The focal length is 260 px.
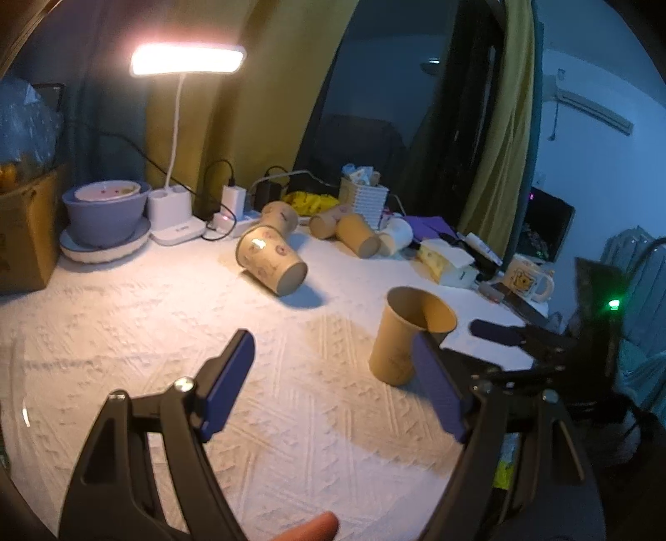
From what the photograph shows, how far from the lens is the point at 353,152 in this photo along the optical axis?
77.1cm

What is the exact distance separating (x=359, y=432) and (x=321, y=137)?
0.689 metres

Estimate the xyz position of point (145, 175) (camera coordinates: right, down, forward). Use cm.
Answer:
(-34.0, -17.3, 35.2)

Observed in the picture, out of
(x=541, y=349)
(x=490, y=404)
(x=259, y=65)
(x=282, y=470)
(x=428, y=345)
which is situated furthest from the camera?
(x=259, y=65)

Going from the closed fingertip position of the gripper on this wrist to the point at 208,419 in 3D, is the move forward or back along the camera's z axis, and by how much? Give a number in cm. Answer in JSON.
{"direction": "back", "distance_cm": 6.9}

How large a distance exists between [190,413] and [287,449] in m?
0.129

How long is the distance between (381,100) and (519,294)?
762 millimetres

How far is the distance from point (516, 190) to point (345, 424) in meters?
1.300

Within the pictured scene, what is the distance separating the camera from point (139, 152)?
0.319m

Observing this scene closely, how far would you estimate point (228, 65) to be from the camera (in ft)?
0.787

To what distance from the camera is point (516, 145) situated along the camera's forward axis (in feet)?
2.963

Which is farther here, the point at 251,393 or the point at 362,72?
the point at 362,72

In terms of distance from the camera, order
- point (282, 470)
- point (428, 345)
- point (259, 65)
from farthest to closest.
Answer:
point (259, 65) > point (282, 470) > point (428, 345)

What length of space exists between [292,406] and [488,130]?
51.45 inches

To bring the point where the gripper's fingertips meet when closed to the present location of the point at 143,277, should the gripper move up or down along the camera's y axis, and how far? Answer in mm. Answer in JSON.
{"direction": "up", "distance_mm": 25}

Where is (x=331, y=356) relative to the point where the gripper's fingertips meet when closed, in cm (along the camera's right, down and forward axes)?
(0.0, 5.5, 12.5)

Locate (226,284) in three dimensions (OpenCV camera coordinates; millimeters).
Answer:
(-139, 19, 319)

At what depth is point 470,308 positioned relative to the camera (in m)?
0.408

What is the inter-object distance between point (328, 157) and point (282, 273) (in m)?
0.521

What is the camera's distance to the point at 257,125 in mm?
438

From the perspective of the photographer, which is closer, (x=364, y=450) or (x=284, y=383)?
(x=364, y=450)

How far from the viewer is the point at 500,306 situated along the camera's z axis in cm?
43.7

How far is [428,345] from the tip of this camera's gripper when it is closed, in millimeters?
52

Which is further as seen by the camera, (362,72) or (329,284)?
(362,72)

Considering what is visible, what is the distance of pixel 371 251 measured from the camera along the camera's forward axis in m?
0.497

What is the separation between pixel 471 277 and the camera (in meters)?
0.462

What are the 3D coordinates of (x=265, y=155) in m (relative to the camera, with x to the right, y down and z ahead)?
(-0.141, -0.245, 0.497)
